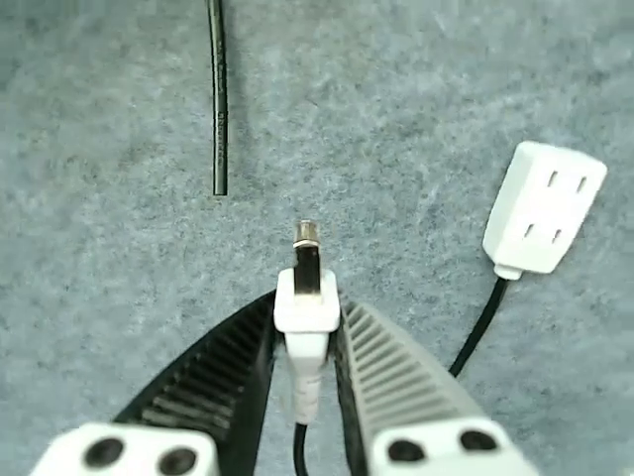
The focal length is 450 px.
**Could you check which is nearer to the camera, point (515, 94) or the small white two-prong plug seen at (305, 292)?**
small white two-prong plug seen at (305, 292)

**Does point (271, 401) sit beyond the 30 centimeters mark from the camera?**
nope

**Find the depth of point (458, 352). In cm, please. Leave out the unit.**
22.7

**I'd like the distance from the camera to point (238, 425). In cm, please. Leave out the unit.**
8.3

